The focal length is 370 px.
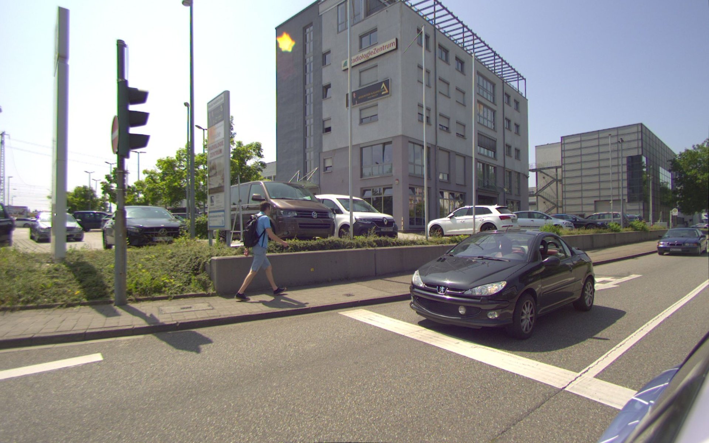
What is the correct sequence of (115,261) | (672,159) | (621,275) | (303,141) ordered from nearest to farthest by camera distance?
(115,261), (621,275), (303,141), (672,159)

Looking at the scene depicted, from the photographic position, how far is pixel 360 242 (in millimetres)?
9593

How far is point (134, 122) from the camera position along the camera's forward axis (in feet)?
18.7

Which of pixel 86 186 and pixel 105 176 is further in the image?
pixel 86 186

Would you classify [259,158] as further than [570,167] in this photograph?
No

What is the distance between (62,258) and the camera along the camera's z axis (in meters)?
7.14

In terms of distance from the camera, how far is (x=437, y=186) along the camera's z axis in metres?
29.7

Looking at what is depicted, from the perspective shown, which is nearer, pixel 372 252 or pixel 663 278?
pixel 372 252

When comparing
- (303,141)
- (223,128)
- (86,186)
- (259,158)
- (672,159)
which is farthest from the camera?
(672,159)

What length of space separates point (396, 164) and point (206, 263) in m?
21.0

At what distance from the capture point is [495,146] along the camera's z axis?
128 feet

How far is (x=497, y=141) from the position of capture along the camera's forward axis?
39.4m

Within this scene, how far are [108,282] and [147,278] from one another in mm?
588

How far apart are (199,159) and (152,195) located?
5972 millimetres

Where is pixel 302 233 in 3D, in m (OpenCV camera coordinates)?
(-1.19, 0.41, 9.21)

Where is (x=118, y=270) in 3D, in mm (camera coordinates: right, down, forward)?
(-4260, 947, 6764)

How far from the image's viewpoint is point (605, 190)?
2222 inches

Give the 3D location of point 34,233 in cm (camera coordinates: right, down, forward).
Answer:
(-1505, 73, 1753)

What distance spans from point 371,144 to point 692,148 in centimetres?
5531

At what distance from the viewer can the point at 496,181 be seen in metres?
38.5

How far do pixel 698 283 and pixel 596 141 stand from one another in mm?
58502

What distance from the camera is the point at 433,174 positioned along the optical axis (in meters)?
29.4

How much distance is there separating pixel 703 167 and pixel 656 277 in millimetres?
62937
